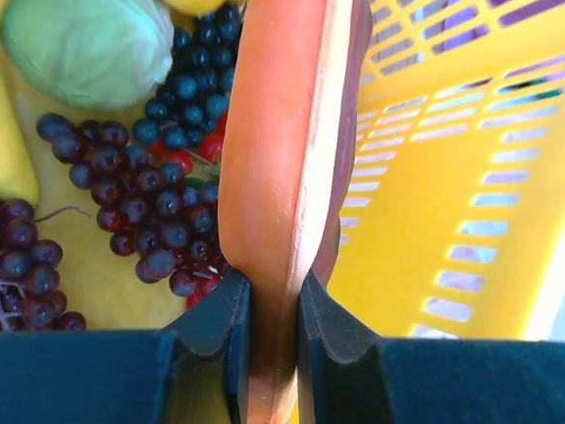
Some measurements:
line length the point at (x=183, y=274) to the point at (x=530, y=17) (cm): 29
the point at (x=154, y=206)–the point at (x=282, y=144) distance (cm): 18
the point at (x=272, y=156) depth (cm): 10
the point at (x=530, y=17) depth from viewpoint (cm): 24
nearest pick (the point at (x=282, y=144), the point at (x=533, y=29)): point at (x=282, y=144)
